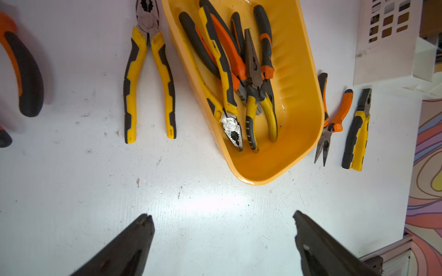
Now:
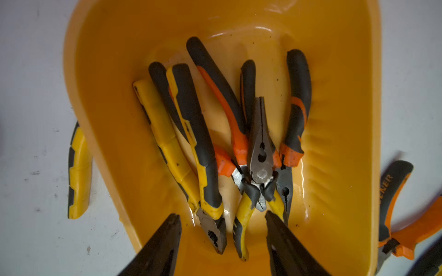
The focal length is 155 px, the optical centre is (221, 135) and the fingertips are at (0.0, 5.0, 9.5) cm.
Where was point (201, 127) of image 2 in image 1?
[221, 46]
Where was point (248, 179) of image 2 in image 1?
[250, 84]
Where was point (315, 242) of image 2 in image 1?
[294, 128]
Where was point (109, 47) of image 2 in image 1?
out of view
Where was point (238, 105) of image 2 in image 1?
[234, 39]
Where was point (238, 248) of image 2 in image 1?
[252, 141]
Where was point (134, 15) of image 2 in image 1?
out of view
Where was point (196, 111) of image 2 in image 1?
[216, 36]
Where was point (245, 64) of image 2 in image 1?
[233, 14]
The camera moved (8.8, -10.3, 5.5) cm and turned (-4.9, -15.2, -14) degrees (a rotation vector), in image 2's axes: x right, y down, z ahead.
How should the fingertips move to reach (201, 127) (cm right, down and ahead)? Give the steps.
Same point in image 1: (221, 46)
Lens distortion: small
Corrected for the turn = (221, 46) rotated by (4.9, 15.2, 14) degrees = (290, 30)
Disparity in y = 30 - 127 = -97 px
Pixels from centre = 30 - 135 = -105 px
Depth = (focal length · move down - pixels from centre · move ahead) / disparity = (155 · (-10.3) - (-105) · 5.5) / (-97) = (-1596.5 - (-577.5)) / (-97) = -1019 / (-97) = 10.5 cm
Right of the camera = (x - centre x) · depth / focal length = (201 - 221) · 10.5 / 155 = -1.4 cm
Down from the camera = (y - centre y) · depth / focal length = (127 - 135) · 10.5 / 155 = -0.5 cm
Offset = (right, down, depth) - fingertips = (-1.4, -0.5, 10.5) - (0.0, 5.0, 9.5) = (-1.4, -5.5, 1.0) cm
Would the fingertips close on that exact spot? no
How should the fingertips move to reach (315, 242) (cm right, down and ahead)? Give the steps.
Same point in image 1: (294, 128)
Lens distortion: small
Corrected for the turn = (294, 128) rotated by (4.9, 15.2, 14) degrees = (354, 139)
Disparity in y = 139 - 242 = -103 px
Pixels from centre = 139 - 135 = 4 px
Depth = (focal length · move down - pixels from centre · move ahead) / disparity = (155 · (-10.3) - 4 · 5.5) / (-103) = (-1596.5 - 22) / (-103) = -1618.5 / (-103) = 15.7 cm
Right of the camera ≈ 9.6 cm
Down from the camera ≈ 10.2 cm
Offset = (right, down, depth) - fingertips = (9.6, 10.2, 15.7) - (0.0, 5.0, 9.5) = (9.6, 5.2, 6.2) cm
Would the fingertips close on that exact spot? no
